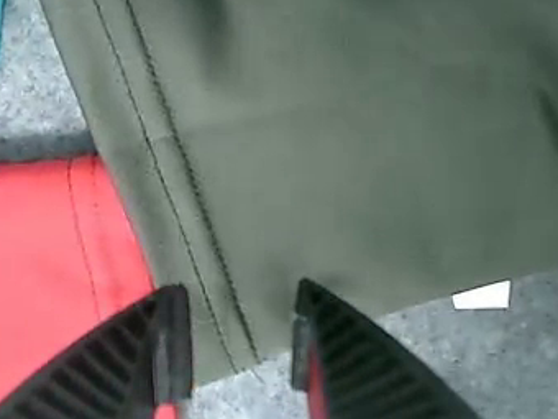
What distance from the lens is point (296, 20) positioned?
0.587 feet

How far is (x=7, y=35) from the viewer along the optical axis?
0.570ft

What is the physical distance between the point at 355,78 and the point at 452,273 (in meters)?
0.068

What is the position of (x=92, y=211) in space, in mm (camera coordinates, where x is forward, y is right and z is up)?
(192, -49, 0)

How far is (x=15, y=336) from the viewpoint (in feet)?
0.674

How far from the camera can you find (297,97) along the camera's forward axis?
18.6 centimetres

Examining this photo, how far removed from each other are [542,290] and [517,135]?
0.174 feet

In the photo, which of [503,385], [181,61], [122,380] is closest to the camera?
[122,380]

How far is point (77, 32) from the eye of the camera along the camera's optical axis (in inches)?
6.69

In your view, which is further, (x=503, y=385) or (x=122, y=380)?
(x=503, y=385)

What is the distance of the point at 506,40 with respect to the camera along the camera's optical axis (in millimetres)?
190

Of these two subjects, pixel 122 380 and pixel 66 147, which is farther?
pixel 66 147

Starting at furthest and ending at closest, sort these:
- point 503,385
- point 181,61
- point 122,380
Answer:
point 503,385, point 181,61, point 122,380

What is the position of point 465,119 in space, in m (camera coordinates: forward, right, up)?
(0.194, 0.047, 0.023)

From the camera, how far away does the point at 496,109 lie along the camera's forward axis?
0.194 metres

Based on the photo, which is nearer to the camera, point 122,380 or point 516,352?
point 122,380

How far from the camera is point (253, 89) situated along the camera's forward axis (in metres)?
0.183

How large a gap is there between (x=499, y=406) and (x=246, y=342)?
0.308 feet

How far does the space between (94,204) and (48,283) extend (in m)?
0.028

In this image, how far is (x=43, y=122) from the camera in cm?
18.5

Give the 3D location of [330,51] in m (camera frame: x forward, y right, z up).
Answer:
(0.183, 0.013, 0.039)

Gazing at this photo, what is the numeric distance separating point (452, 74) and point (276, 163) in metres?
0.049

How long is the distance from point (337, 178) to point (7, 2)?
93 millimetres
